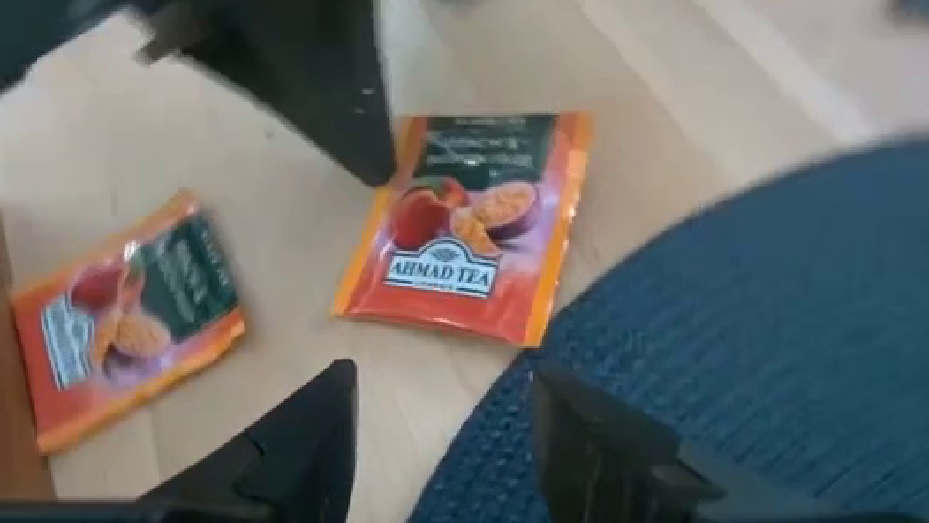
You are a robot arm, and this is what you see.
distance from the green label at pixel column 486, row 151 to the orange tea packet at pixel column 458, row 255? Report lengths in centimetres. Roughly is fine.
roughly 4 cm
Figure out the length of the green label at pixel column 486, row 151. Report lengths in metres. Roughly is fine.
roughly 0.04 m
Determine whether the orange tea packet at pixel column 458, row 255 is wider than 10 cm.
no
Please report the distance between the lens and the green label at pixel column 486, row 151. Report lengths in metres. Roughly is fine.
roughly 0.18 m
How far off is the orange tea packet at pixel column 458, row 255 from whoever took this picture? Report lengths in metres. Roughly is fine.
roughly 0.17 m
